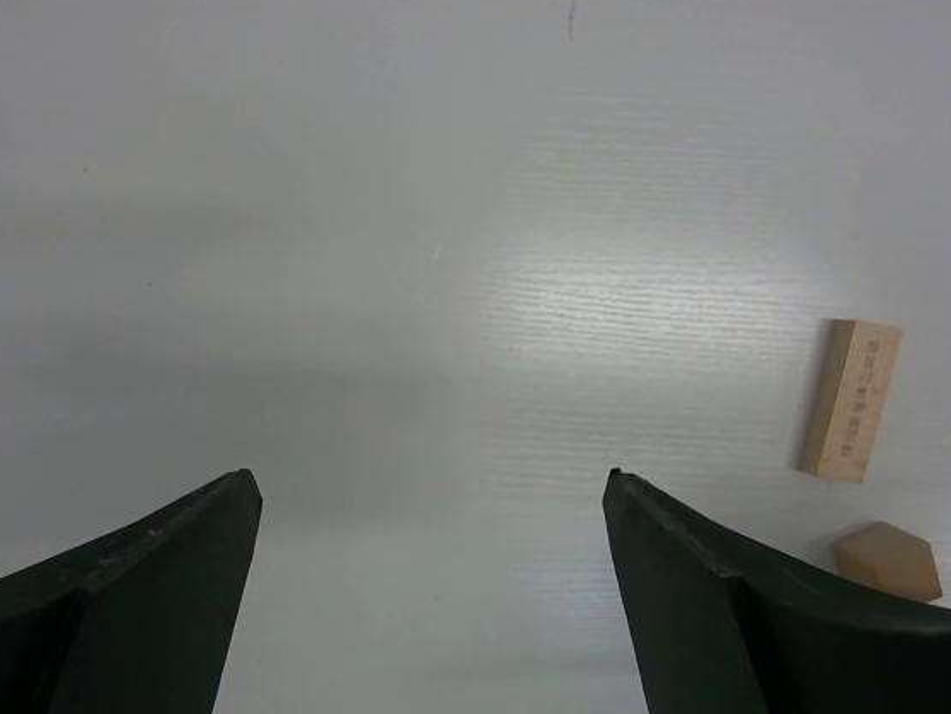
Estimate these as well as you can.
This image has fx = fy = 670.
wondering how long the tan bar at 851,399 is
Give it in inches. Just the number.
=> 2.9
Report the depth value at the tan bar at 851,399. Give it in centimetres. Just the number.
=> 30.6
